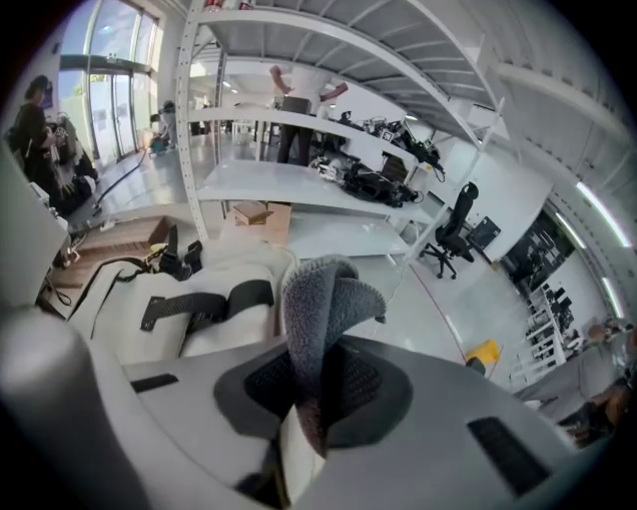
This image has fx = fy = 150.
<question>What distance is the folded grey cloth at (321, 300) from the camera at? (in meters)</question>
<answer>around 0.076 meters</answer>
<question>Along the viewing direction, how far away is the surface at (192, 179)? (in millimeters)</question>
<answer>around 542 millimeters</answer>
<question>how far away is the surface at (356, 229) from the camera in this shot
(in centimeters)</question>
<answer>around 160.3 centimeters</answer>
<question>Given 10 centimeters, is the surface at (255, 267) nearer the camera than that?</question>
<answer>no</answer>
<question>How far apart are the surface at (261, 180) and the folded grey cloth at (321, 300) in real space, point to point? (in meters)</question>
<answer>around 0.931 meters</answer>
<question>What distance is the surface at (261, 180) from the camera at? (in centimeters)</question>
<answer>around 81.3 centimeters</answer>
